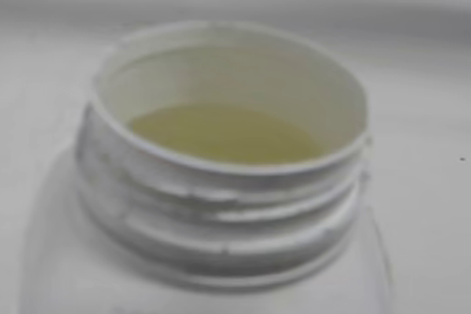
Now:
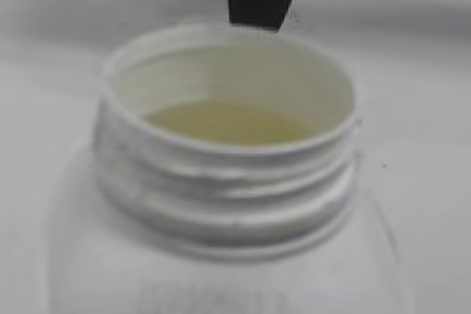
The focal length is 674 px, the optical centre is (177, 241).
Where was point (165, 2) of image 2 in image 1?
[61, 17]
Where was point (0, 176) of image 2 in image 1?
out of view
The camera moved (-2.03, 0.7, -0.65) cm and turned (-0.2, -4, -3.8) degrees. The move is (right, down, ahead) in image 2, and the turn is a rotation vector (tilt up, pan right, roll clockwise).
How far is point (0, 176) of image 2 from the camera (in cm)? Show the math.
Same point in image 1: out of view, so can't triangulate
Depth by eye ≈ 23.8 cm
